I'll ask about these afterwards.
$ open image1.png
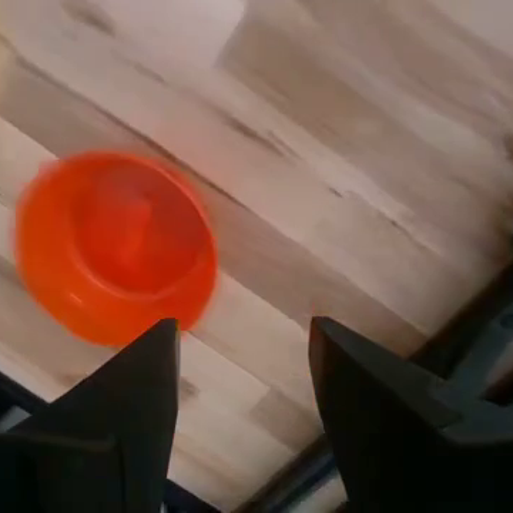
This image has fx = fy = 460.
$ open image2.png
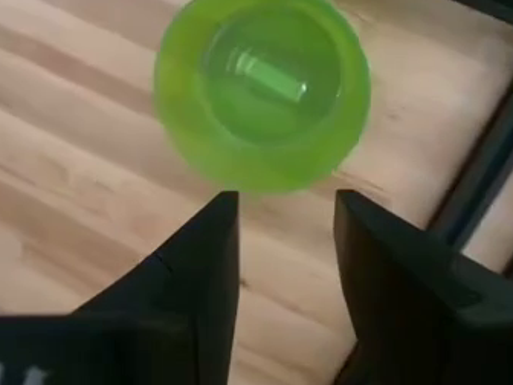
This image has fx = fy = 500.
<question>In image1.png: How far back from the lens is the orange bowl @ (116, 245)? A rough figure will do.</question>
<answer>0.31 m.</answer>
